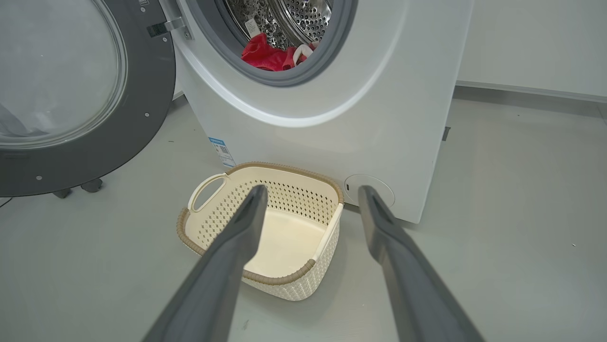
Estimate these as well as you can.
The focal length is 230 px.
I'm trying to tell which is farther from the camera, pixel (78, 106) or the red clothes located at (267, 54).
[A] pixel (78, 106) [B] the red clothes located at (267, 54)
B
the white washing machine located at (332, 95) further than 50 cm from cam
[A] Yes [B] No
B
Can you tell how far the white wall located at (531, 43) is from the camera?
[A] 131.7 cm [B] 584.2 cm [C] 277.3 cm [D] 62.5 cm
D
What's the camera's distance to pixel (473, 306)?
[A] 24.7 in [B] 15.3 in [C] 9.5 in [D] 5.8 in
B
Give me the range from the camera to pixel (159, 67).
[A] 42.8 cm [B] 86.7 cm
A
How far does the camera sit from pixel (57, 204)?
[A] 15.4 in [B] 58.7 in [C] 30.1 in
C
